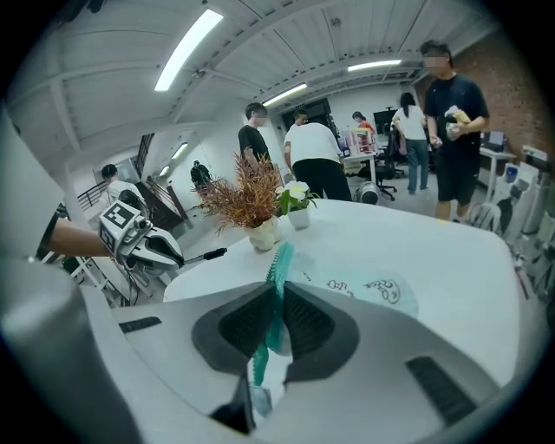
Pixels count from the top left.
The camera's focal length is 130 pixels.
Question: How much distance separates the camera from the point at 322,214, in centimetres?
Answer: 44.9 cm.

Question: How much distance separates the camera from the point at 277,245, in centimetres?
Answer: 37.4 cm.

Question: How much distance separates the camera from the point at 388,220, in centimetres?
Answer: 30.5 cm.

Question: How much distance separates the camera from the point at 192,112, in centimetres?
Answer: 230.4 cm.

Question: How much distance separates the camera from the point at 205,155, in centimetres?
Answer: 374.1 cm.

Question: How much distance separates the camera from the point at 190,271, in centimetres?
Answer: 38.7 cm.

